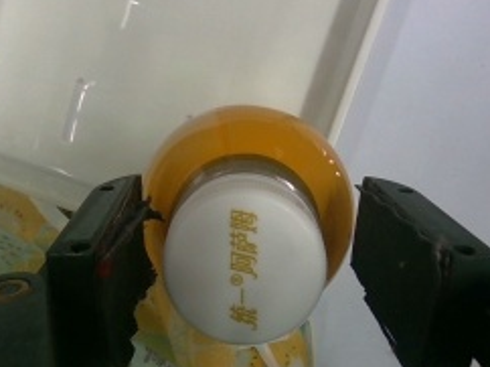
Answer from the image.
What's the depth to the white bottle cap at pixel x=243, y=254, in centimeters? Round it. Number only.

9

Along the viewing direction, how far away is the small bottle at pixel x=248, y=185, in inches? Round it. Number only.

3

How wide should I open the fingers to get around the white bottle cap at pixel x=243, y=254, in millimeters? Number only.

32

